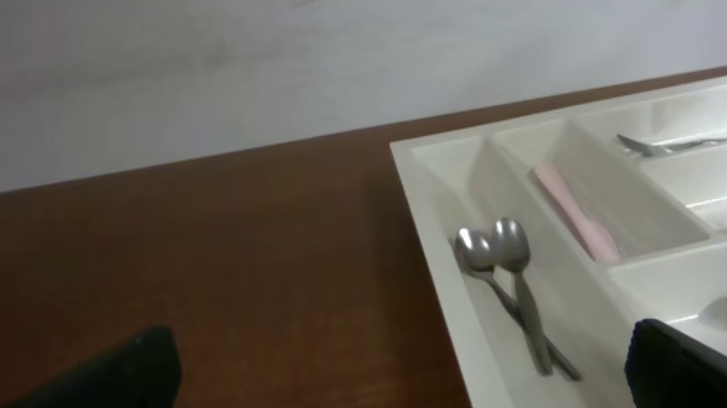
**Is the spoon handle at <524, 293> leftward or rightward of the gripper?
A: left B: right**
B: right

**By how much should the gripper move forward to bring its tips level with the spoon handle at <524, 293>?
A: 13.7 inches B: 7.5 inches C: 2.2 inches D: 4.1 inches**
B: 7.5 inches

